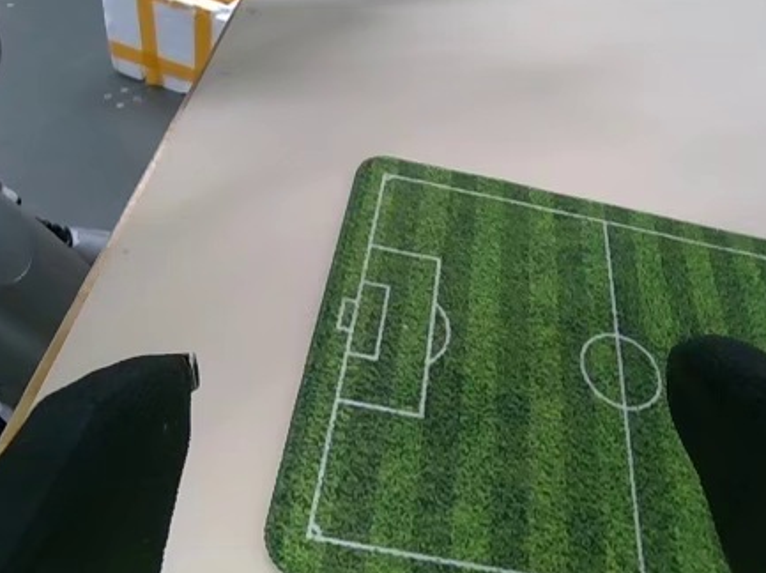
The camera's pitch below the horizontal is 47 degrees.
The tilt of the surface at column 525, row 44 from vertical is 90 degrees.
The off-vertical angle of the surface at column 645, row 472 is 89 degrees.
